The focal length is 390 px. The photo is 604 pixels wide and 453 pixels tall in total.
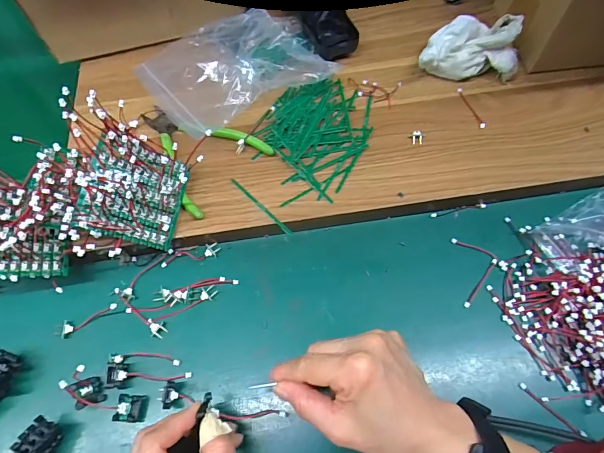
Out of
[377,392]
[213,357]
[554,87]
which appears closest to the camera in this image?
[377,392]

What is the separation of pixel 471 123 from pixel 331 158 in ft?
0.516

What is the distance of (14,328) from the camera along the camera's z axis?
367 millimetres

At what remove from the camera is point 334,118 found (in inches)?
16.51

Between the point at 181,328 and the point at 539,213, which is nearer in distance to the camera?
the point at 181,328

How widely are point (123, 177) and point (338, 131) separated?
21.4cm

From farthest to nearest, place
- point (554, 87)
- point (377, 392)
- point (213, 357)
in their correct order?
point (554, 87) → point (213, 357) → point (377, 392)

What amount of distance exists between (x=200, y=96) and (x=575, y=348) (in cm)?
43.7

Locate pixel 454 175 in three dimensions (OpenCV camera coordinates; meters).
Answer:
(0.154, -0.052, 0.392)

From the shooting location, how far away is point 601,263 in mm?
361

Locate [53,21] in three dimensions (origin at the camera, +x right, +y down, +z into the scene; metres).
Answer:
(-0.275, -0.228, 0.437)

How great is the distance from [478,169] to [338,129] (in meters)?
0.149

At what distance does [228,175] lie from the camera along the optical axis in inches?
15.75

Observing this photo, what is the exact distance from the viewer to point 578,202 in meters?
0.397

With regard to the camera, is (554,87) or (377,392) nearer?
(377,392)

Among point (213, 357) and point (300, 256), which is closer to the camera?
point (213, 357)

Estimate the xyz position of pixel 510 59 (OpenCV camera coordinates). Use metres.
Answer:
(0.224, -0.180, 0.414)

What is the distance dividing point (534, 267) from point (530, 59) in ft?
0.770

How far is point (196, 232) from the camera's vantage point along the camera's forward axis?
372 mm

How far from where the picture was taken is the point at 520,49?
44.3 centimetres

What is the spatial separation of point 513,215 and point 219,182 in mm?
302

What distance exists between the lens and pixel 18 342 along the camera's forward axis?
36.1 cm

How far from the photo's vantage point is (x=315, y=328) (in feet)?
1.164
